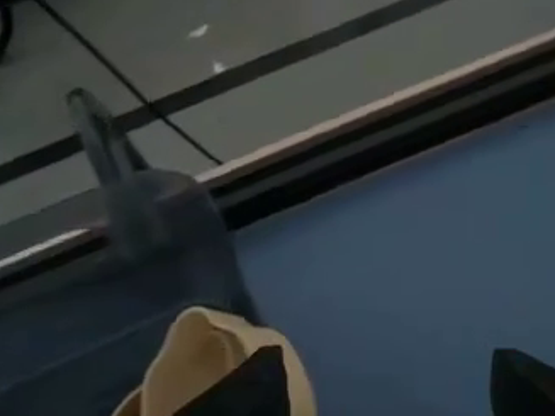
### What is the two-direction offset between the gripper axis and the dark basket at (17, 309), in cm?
left 15.9 cm, then down 4.2 cm

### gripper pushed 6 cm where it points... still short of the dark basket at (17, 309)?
yes

